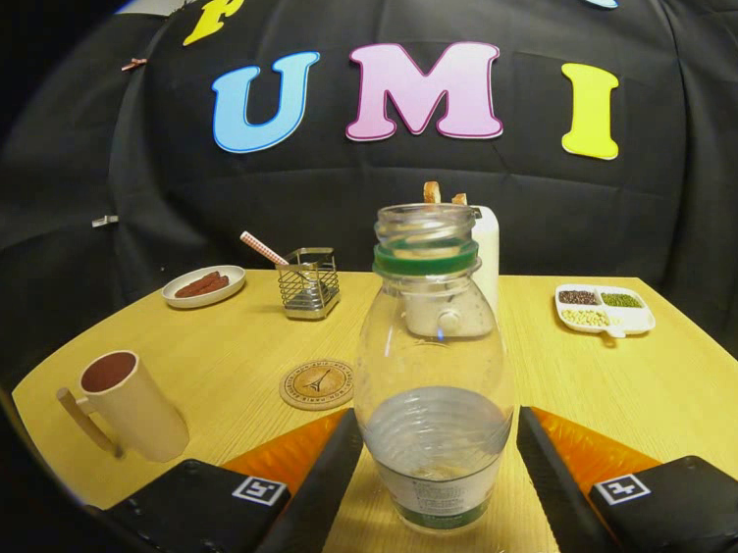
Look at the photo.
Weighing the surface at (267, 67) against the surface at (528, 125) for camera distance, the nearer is the surface at (528, 125).
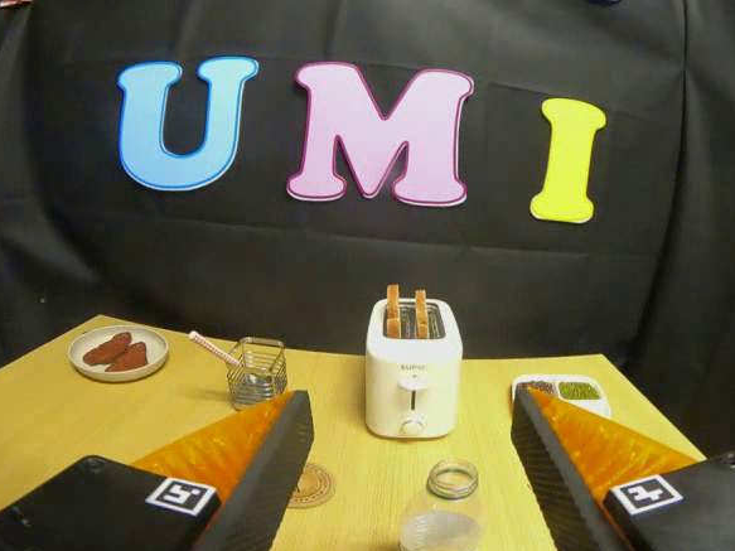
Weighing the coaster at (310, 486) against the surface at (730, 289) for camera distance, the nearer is the coaster at (310, 486).
